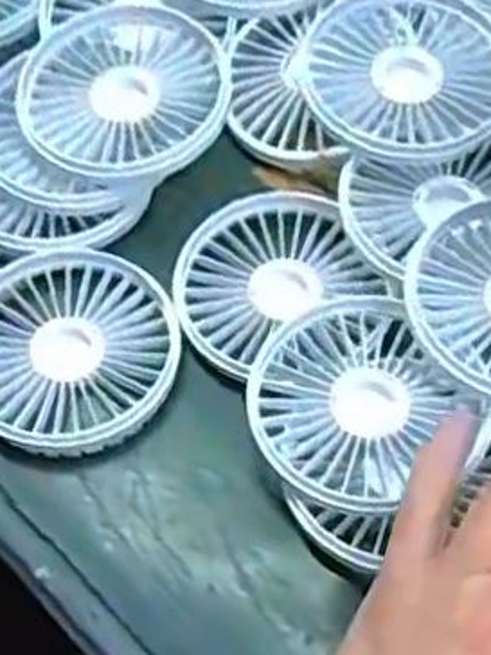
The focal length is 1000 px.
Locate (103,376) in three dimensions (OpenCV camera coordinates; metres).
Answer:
(-0.057, 0.020, 0.401)

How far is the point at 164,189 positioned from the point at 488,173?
13.8cm

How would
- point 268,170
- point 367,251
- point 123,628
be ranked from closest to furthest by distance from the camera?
1. point 123,628
2. point 367,251
3. point 268,170

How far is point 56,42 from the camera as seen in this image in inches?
18.08

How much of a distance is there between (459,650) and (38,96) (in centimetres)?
29.7

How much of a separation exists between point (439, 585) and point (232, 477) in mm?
113

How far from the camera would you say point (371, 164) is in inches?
16.87

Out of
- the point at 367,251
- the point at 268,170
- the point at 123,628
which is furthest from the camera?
the point at 268,170

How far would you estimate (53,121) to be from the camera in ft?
1.447

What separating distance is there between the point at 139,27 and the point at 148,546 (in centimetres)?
23.0

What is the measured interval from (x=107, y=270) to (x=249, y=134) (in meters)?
0.088

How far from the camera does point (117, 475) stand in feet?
1.267

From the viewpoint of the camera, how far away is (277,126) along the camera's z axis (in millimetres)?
459

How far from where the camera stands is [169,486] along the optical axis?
382mm

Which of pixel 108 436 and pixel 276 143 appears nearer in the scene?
pixel 108 436

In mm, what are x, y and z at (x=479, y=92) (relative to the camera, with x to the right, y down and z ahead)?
(97, -96, 437)

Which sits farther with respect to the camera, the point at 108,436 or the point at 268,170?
the point at 268,170

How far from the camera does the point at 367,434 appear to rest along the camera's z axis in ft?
1.205

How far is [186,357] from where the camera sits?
40.7 cm

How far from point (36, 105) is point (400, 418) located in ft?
0.686

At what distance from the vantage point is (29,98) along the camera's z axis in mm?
448

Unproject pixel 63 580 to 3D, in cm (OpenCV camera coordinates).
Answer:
(-6.7, 9.3, 36.2)
